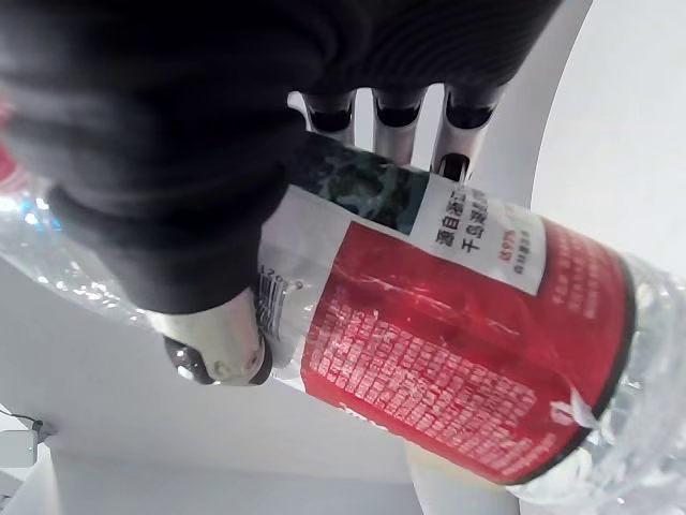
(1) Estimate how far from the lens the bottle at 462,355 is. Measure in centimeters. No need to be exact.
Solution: I'd say 8cm.
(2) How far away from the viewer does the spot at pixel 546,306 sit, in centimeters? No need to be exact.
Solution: Estimated at 8cm.
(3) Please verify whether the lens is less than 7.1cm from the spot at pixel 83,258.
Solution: no
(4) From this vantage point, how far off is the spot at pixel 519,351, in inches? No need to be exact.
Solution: Roughly 3in.
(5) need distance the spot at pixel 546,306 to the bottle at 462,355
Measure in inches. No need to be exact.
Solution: That's roughly 1in.
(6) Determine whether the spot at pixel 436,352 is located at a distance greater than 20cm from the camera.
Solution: no
